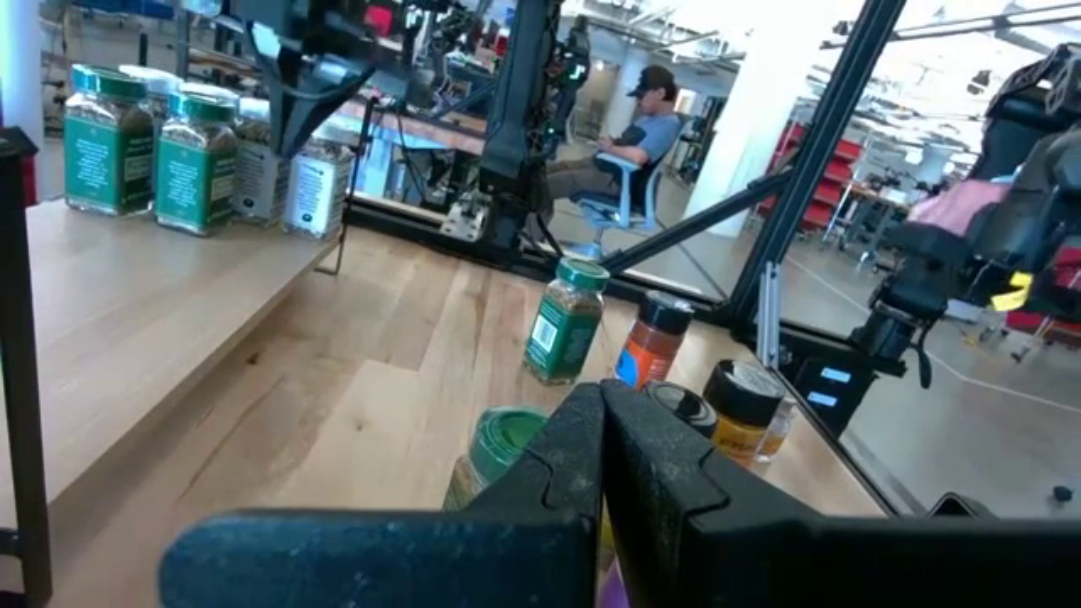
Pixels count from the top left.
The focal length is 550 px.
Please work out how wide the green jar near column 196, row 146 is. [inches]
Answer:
My estimate is 2.3in.
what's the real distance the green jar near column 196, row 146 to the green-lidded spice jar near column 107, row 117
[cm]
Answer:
Best guess: 5.9cm.
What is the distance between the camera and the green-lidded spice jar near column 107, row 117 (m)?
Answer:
Roughly 0.396m.
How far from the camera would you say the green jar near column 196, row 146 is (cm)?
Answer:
It's 41.7cm away.
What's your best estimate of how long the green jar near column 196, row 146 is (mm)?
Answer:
I make the green jar near column 196, row 146 about 108mm.
